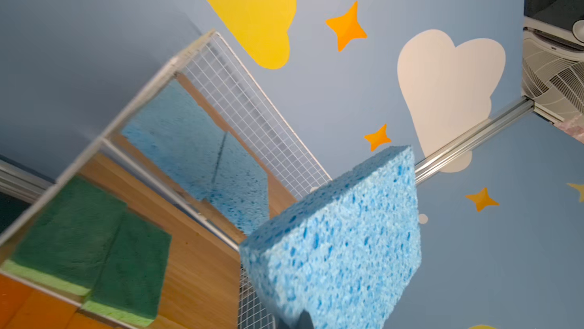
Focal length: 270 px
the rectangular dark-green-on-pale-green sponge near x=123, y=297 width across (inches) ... 2.7
